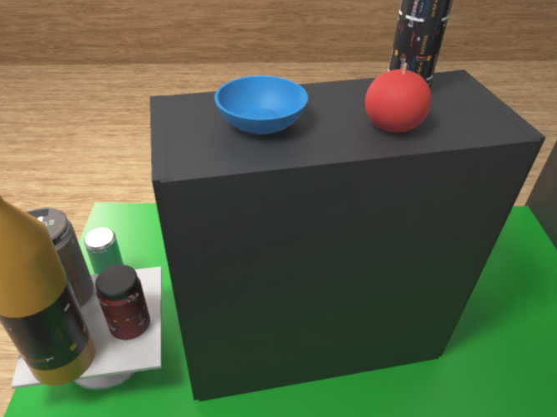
> Check whether the can @ (x=422, y=19) lies at a greater depth than the jar @ (x=123, y=302).
no
> Judge whether the bowl @ (x=261, y=103) lies more than 100 centimetres away from the camera.
no
> Work out how far the spot at pixel (x=19, y=200) is from the can @ (x=422, y=19). I need it in cm.
The distance is about 232.7 centimetres.
> Please tell me the depth of the spot at pixel (x=514, y=394) as seen from the camera. I need it in cm.
It's 73.7 centimetres away.
